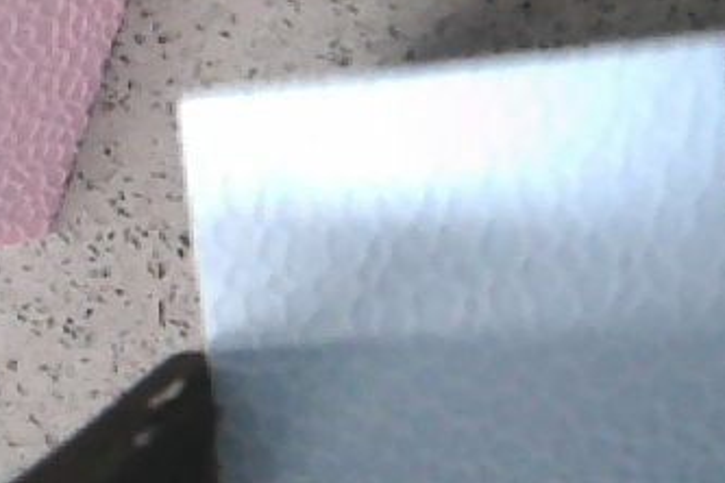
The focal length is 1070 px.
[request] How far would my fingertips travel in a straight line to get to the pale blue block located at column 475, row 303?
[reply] 1.7 centimetres, roughly.
